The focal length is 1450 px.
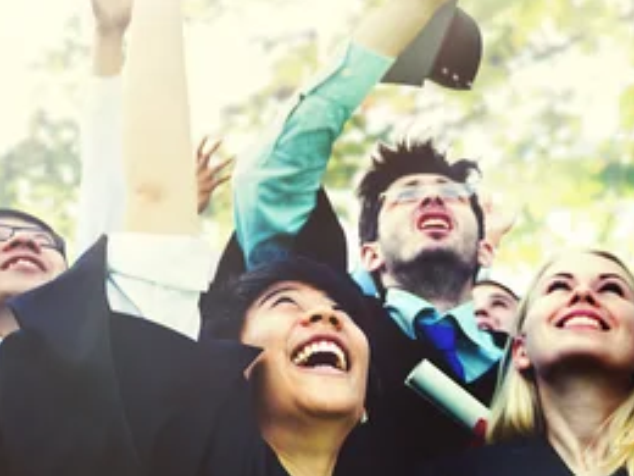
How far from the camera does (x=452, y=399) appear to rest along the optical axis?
2955 millimetres

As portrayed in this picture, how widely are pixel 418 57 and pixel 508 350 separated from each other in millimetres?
645

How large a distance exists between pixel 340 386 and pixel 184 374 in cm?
32

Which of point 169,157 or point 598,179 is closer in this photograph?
point 169,157

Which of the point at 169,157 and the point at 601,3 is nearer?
the point at 169,157

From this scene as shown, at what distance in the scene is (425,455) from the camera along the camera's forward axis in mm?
2915

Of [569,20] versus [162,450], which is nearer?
[162,450]

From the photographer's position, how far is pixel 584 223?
10.6 ft

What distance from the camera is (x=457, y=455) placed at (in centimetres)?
290

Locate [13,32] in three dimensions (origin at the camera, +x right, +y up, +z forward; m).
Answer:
(-0.67, 0.45, 3.15)

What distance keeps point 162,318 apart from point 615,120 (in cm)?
125

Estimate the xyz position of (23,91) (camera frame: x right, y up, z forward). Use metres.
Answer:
(-0.64, 0.32, 3.09)

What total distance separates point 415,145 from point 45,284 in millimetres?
960

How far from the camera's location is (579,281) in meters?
2.94

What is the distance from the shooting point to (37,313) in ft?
8.42

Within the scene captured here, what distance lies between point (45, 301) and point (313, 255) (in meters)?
0.63

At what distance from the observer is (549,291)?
116 inches

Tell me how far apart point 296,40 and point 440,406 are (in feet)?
2.95

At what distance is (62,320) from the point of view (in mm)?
2560

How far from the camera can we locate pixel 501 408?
291 centimetres

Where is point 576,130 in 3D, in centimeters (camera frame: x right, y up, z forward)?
(57, 24, 329)
